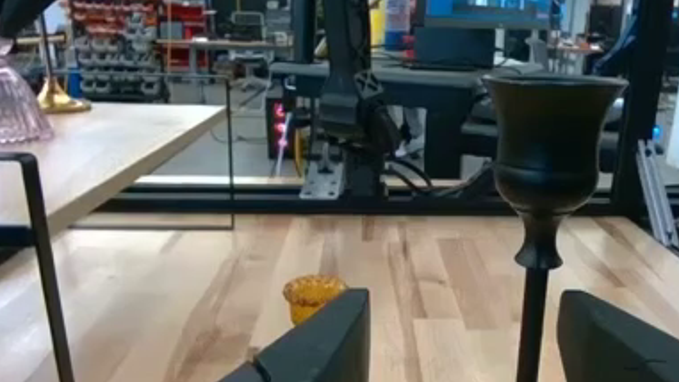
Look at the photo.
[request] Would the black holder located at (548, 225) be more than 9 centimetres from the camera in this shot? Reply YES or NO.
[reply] YES
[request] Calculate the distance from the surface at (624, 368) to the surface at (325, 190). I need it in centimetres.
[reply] 74.5 centimetres
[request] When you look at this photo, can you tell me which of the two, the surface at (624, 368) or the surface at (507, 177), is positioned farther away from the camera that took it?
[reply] The surface at (507, 177)
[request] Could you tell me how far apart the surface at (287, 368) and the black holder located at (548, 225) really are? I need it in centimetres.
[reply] 8.3 centimetres
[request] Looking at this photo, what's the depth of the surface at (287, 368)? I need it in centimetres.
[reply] 7.3 centimetres
